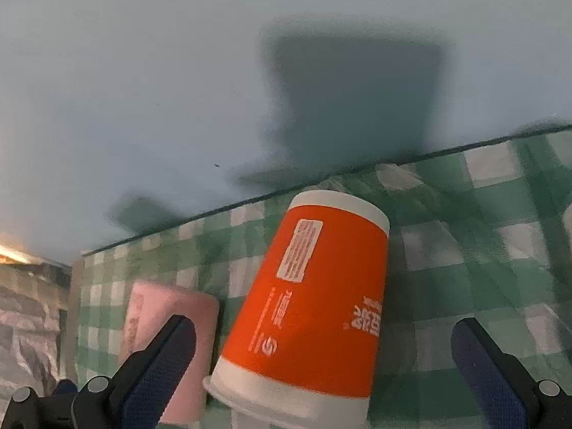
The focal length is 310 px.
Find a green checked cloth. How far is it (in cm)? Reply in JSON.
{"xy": [479, 244], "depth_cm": 15.3}
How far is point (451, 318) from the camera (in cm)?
14.8
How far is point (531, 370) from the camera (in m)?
0.12
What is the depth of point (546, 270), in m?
0.13
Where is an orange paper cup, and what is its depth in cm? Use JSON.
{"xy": [299, 354], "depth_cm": 11.0}
